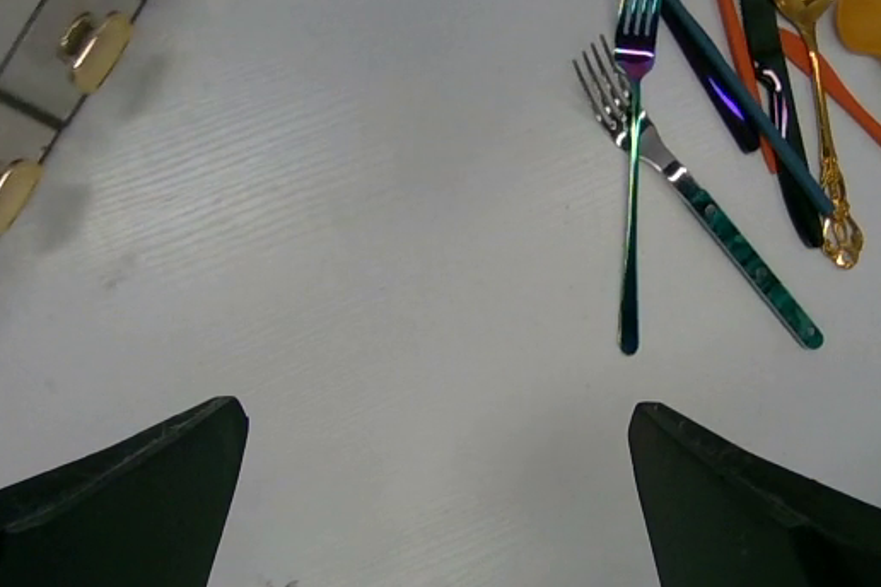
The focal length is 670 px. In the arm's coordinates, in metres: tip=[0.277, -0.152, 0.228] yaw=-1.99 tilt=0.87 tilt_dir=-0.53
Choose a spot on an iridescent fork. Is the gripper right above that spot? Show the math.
Iridescent fork: pixel (632, 176)
Going straight down, the gripper lands at: (397, 361)
Offset right in the image ≈ 0.126 m
Offset up in the image ≈ 0.101 m
Image right, in the arm's axes = (cos(yaw), sin(yaw)) = (cos(-1.99), sin(-1.99)) = (-0.407, -0.913)
Image up, in the arm's axes = (-sin(yaw), cos(yaw)) = (0.913, -0.407)
Move = offset right × image right + offset up × image up = 0.126 × (-0.407, -0.913) + 0.101 × (0.913, -0.407) = (0.041, -0.156) m
Goal = tip + move = (0.277, -0.152) + (0.041, -0.156) = (0.318, -0.308) m
Length of the move = √(0.041² + (-0.156)²) = 0.161 m
Lined up (within 0.02 m)? 0.161 ≥ 0.02, so no
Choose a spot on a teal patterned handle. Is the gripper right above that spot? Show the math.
Teal patterned handle: pixel (709, 212)
Going straight down, the gripper lands at: (397, 361)
Offset right in the image ≈ 0.167 m
Offset up in the image ≈ 0.081 m
Image right, in the arm's axes = (cos(yaw), sin(yaw)) = (cos(-1.99), sin(-1.99)) = (-0.407, -0.913)
Image up, in the arm's axes = (-sin(yaw), cos(yaw)) = (0.913, -0.407)
Move = offset right × image right + offset up × image up = 0.167 × (-0.407, -0.913) + 0.081 × (0.913, -0.407) = (0.006, -0.185) m
Goal = tip + move = (0.277, -0.152) + (0.006, -0.185) = (0.283, -0.337) m
Length of the move = √(0.006² + (-0.185)²) = 0.185 m
Lined up (within 0.02 m)? 0.185 ≥ 0.02, so no
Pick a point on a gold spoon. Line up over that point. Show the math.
Gold spoon: pixel (811, 21)
Going straight down, the gripper lands at: (397, 361)
Offset right in the image ≈ 0.225 m
Offset up in the image ≈ 0.189 m
Image right, in the arm's axes = (cos(yaw), sin(yaw)) = (cos(-1.99), sin(-1.99)) = (-0.407, -0.913)
Image up, in the arm's axes = (-sin(yaw), cos(yaw)) = (0.913, -0.407)
Move = offset right × image right + offset up × image up = 0.225 × (-0.407, -0.913) + 0.189 × (0.913, -0.407) = (0.081, -0.282) m
Goal = tip + move = (0.277, -0.152) + (0.081, -0.282) = (0.358, -0.434) m
Length of the move = √(0.081² + (-0.282)²) = 0.293 m
Already lined up (within 0.02 m)? 0.293 ≥ 0.02, so no
